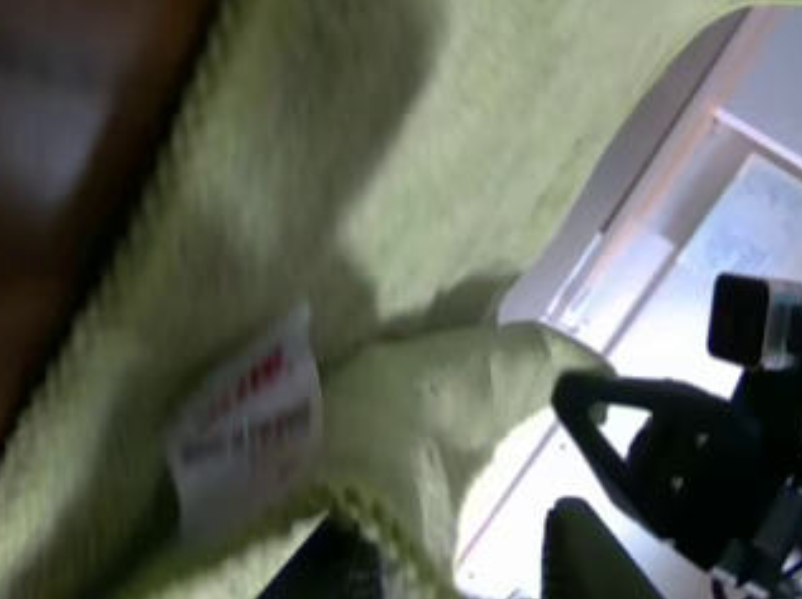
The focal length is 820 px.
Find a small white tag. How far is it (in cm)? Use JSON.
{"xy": [244, 433], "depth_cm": 10.2}
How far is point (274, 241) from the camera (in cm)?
9.6
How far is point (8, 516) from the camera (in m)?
0.081
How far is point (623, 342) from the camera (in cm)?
338.4
